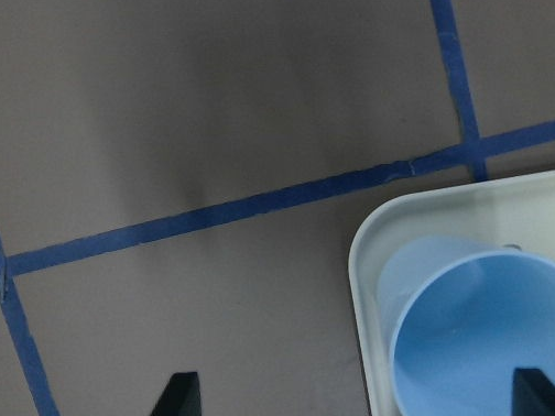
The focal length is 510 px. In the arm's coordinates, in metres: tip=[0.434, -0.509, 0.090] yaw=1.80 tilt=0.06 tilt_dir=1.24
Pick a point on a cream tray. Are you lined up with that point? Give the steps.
Cream tray: pixel (363, 295)
Where the gripper would land: (330, 289)
Error right in the picture: about 0.017 m
Error up in the picture: about -0.003 m
Picture right, in the arm's axes = (cos(yaw), sin(yaw)) = (cos(1.80), sin(1.80)) = (-0.227, 0.974)
Picture up, in the arm's axes = (-sin(yaw), cos(yaw)) = (-0.974, -0.227)
Move = error right * picture right + error up * picture up = 0.017 * (-0.227, 0.974) + (-0.003) * (-0.974, -0.227) = (-0.001, 0.017) m
New position = tip + move = (0.434, -0.509) + (-0.001, 0.017) = (0.433, -0.492) m
Length of the move = sqrt((-0.001)^2 + 0.017^2) = 0.017 m
Lined up (within 0.02 m)? 0.017 < 0.02, so yes
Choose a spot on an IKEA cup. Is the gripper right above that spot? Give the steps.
IKEA cup: pixel (494, 359)
Where the gripper would land: (330, 289)
Error right in the picture: about 0.077 m
Error up in the picture: about -0.031 m
Picture right, in the arm's axes = (cos(yaw), sin(yaw)) = (cos(1.80), sin(1.80)) = (-0.227, 0.974)
Picture up, in the arm's axes = (-sin(yaw), cos(yaw)) = (-0.974, -0.227)
Move = error right * picture right + error up * picture up = 0.077 * (-0.227, 0.974) + (-0.031) * (-0.974, -0.227) = (0.013, 0.082) m
New position = tip + move = (0.434, -0.509) + (0.013, 0.082) = (0.447, -0.427) m
Length of the move = sqrt(0.013^2 + 0.082^2) = 0.083 m
Lined up (within 0.02 m)? 0.083 >= 0.02, so no
